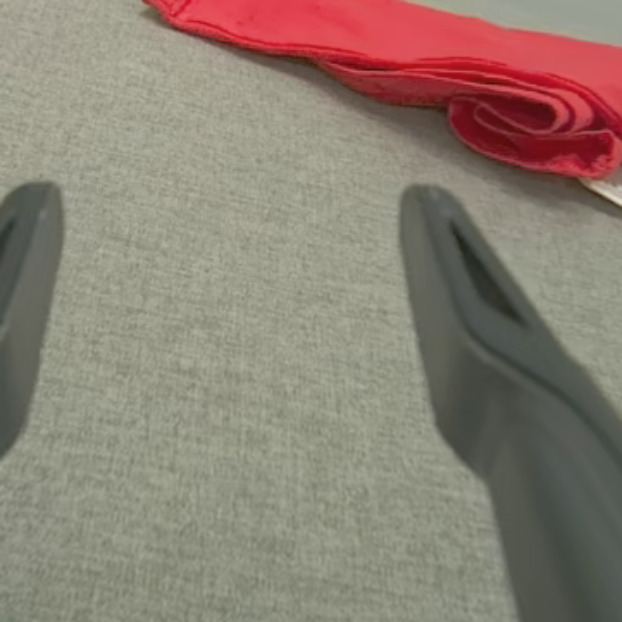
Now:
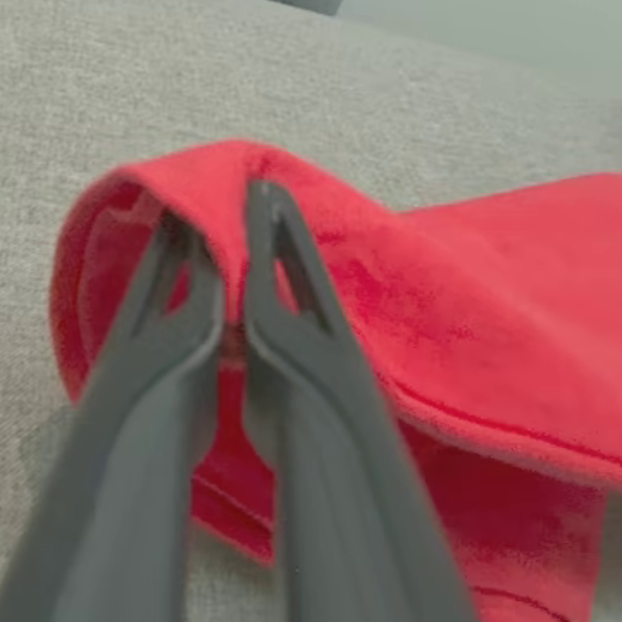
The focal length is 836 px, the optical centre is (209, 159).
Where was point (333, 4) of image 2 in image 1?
hidden
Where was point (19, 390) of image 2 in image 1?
[292, 107]
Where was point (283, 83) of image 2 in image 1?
[447, 6]
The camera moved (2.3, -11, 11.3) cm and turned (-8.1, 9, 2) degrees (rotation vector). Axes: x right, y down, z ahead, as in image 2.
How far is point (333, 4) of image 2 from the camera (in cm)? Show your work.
In image 1: hidden, so can't triangulate
Depth by eye ≈ 67.1 cm
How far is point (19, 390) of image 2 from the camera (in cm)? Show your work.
In image 1: (292, 107)
Lens distortion: small
Without the rotation = (292, 107) rotated by (8.1, -9, -2) degrees = (156, -14)
Disparity in y = -14 − 390 = -404 px
Pixels from centre = -14 − 159 = -173 px
Depth = (focal length × move down − pixels from centre × move ahead) / disparity = (836 × (-11) − (-173) × 11.3) / (-404) = (-9196 − (-1954.9)) / (-404) = -7241.1 / (-404) = 17.9 cm
